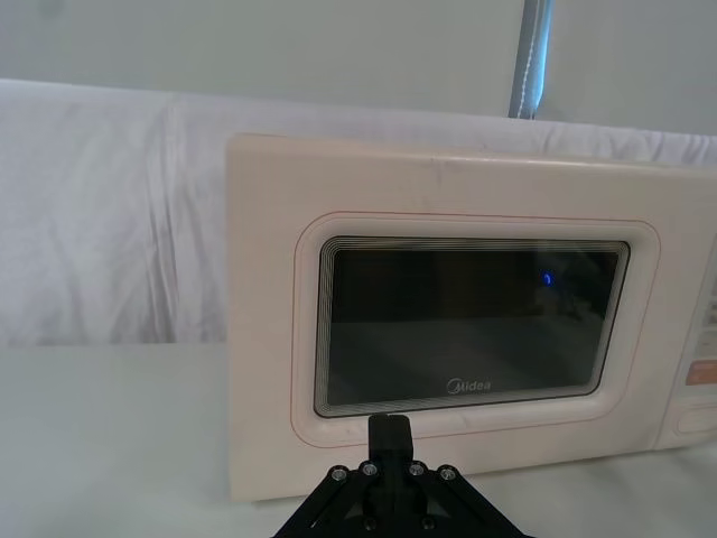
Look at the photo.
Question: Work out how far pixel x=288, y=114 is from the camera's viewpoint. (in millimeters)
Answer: 579 millimeters

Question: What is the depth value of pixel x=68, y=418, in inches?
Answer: 15.7 inches

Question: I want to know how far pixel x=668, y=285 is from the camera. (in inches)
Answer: 12.9 inches

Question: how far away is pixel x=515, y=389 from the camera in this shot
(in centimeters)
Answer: 33.4 centimeters

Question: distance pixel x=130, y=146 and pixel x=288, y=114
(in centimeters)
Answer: 20.0 centimeters

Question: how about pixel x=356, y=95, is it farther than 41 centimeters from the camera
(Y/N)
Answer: Y

